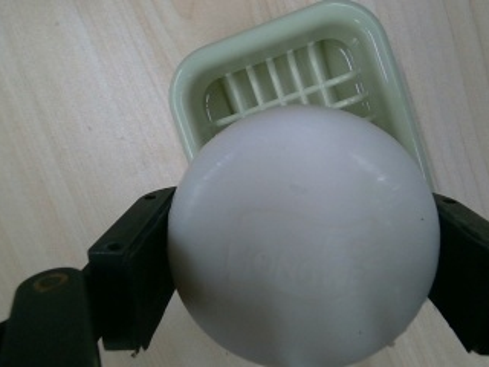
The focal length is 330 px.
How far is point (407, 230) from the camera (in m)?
0.07
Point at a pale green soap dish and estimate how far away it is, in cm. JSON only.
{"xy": [314, 58], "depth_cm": 13.4}
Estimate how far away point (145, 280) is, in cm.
7.1
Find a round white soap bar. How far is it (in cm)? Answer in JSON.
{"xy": [304, 225], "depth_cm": 6.6}
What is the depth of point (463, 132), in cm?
15.3
